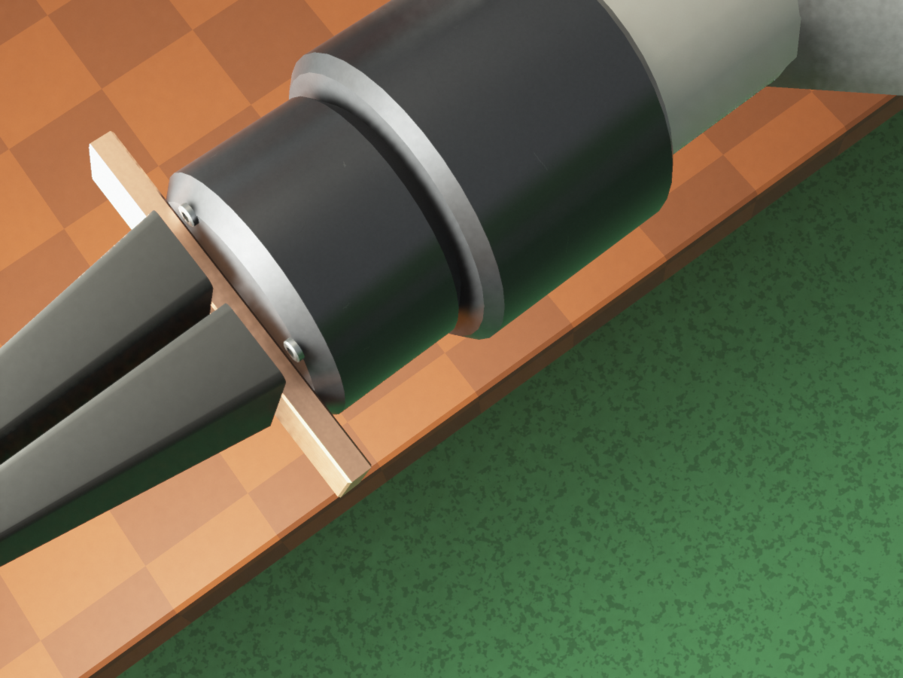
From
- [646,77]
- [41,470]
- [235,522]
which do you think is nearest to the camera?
[41,470]

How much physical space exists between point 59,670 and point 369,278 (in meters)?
0.402

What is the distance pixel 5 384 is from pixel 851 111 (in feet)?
1.665

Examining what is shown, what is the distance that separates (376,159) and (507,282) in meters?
0.037

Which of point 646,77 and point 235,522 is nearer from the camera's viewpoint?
point 646,77

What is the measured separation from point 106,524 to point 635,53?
417 mm

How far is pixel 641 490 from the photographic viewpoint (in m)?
1.294

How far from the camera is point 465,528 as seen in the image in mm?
1293

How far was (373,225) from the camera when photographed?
27.8 centimetres

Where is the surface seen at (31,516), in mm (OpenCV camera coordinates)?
(-77, 33, 264)

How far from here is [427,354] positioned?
65.3cm

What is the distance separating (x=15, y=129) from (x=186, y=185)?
18.16 inches

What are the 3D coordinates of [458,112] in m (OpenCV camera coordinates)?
(0.001, -0.044, 0.280)

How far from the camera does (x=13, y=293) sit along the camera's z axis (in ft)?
2.227

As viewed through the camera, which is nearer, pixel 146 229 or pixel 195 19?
pixel 146 229

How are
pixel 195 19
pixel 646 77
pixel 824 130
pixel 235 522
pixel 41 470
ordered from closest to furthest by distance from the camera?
pixel 41 470
pixel 646 77
pixel 235 522
pixel 824 130
pixel 195 19

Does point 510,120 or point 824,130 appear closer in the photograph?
point 510,120

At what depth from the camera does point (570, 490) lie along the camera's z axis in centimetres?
129.8

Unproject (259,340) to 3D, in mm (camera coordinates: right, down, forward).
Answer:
(-38, 0, 288)

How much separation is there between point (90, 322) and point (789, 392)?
3.643 feet

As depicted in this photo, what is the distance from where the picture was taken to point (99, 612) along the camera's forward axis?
624 millimetres

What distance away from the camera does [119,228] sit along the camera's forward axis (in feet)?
2.253

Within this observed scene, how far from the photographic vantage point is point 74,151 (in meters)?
0.703
